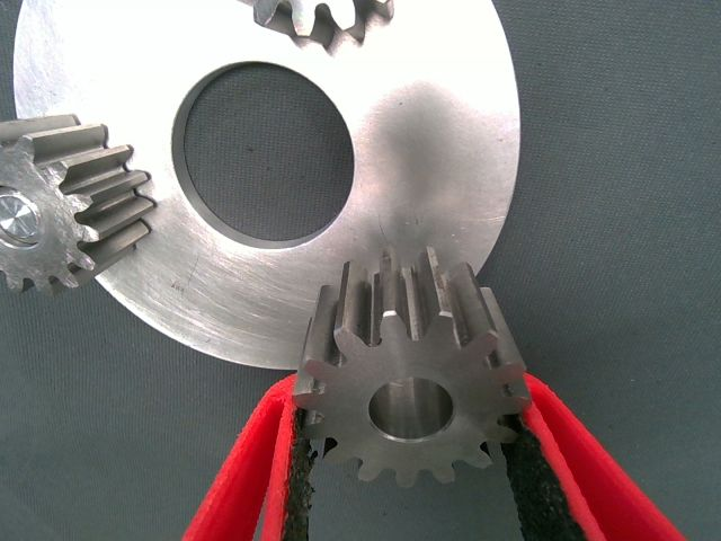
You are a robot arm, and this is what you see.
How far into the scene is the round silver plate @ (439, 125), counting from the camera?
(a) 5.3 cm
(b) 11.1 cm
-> (b)
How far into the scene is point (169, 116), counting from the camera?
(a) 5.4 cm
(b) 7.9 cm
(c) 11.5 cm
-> (c)
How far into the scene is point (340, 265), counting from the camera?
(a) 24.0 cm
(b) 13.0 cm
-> (b)
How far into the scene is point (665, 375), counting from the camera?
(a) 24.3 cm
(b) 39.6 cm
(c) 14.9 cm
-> (c)
